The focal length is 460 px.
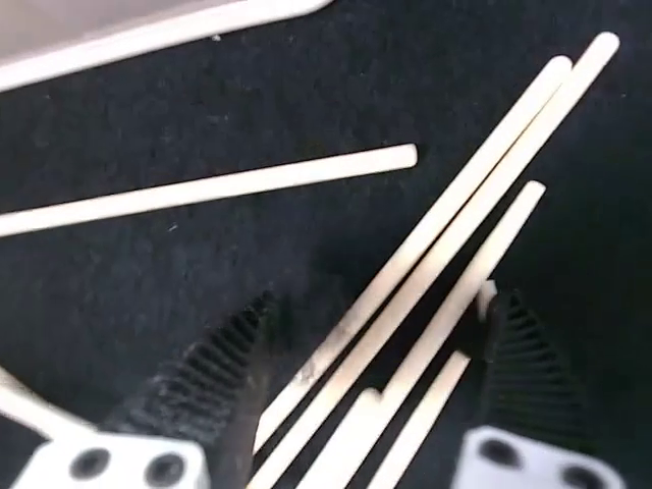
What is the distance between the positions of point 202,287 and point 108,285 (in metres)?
0.03

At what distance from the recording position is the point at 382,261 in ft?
0.42

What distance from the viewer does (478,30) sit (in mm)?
117

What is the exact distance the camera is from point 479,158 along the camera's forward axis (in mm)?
121

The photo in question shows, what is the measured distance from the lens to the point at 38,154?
0.14 metres

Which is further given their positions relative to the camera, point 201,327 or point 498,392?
point 201,327

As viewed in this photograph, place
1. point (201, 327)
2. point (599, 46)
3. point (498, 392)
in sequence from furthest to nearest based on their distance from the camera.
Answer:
point (201, 327), point (599, 46), point (498, 392)

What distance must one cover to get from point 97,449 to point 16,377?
9.8 cm

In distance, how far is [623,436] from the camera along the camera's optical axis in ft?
0.41

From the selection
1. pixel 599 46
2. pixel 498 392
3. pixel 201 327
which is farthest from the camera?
pixel 201 327

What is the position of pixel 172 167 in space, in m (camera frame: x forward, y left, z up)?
(0.133, 0.042, 0.020)

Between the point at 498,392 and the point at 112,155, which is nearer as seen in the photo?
the point at 498,392

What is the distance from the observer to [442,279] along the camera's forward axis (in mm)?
126

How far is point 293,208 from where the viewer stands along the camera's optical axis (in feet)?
0.43

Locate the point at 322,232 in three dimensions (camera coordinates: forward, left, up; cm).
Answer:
(13.0, -0.1, 0.1)

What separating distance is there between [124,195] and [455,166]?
0.10 m

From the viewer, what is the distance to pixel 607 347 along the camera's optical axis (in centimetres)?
12.2

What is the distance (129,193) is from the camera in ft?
0.45

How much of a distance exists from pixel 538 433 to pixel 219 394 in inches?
2.32

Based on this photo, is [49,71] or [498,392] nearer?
[498,392]

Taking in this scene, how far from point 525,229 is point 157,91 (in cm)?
10.8

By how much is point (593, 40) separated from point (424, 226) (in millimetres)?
61

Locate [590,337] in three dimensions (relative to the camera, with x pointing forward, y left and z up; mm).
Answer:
(122, -71, -26)
